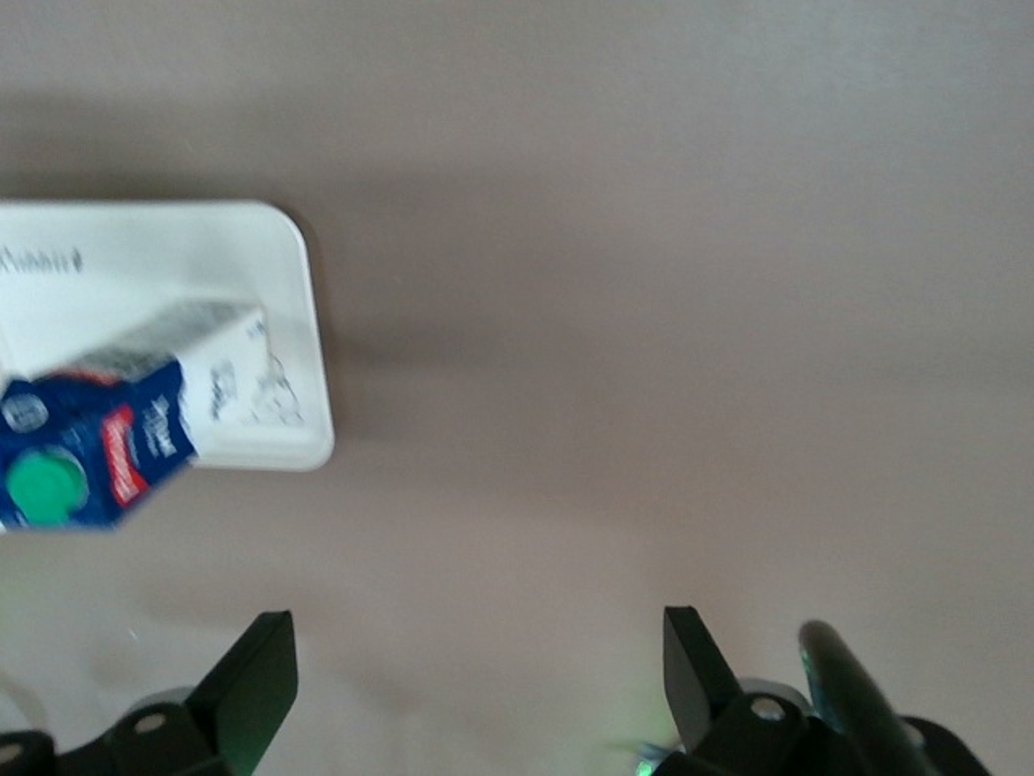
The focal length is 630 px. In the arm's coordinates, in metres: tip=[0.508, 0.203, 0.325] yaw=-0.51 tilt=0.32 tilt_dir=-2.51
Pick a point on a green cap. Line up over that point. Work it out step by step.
Green cap: pixel (49, 489)
Spot straight below the gripper: (560, 298)
Gap right in the image ≈ -0.246 m
Gap up in the image ≈ -0.049 m
Image right, in the arm's axes = (cos(yaw), sin(yaw)) = (cos(-0.51), sin(-0.51)) = (0.873, -0.488)
Image up, in the arm's axes = (-sin(yaw), cos(yaw)) = (0.488, 0.873)
Move = gap right × image right + gap up × image up = -0.246 × (0.873, -0.488) + (-0.049) × (0.488, 0.873) = (-0.239, 0.077) m
Target = tip + move = (0.508, 0.203) + (-0.239, 0.077) = (0.269, 0.280) m
Length of the move = √((-0.239)² + 0.077²) = 0.251 m
Lined up before the move (within 0.02 m)? 0.251 ≥ 0.02, so no
